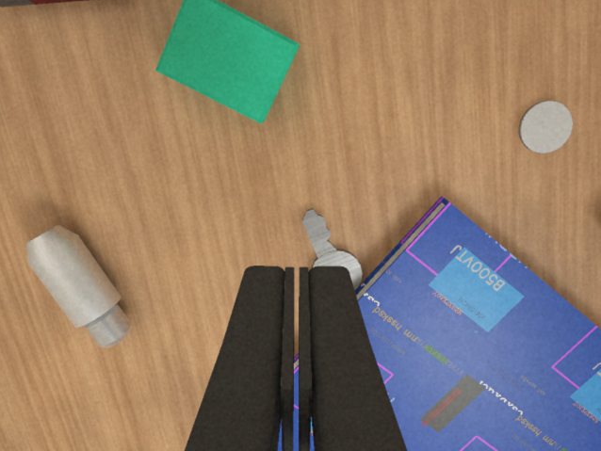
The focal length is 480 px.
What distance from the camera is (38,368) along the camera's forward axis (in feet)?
0.686

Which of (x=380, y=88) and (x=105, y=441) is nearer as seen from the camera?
(x=380, y=88)

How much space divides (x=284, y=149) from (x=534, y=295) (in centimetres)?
11.2

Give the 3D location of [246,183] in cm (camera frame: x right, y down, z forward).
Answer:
(-2.1, -1.6, 18.6)

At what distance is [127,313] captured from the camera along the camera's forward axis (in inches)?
7.93

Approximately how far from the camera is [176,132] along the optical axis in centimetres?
18.0

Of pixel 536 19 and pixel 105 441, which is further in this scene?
pixel 105 441

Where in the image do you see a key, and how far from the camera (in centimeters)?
(328, 249), 19.1 centimeters

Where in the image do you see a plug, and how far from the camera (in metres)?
[78, 284], 0.178 metres

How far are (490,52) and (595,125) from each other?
0.049 meters

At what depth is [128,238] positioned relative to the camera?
0.630 feet

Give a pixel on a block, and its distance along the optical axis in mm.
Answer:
[227, 56], 155 mm

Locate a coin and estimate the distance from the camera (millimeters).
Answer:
(545,126), 177 millimeters

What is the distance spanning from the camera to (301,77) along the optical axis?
0.174 meters

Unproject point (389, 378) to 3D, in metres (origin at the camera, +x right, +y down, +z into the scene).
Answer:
(0.037, 0.063, 0.199)

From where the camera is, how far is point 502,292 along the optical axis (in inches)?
7.39

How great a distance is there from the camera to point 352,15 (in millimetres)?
168

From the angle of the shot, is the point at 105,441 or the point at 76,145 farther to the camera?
the point at 105,441

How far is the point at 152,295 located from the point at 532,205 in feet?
0.514

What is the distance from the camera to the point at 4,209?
18.9 centimetres

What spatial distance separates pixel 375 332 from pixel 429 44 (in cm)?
11.0
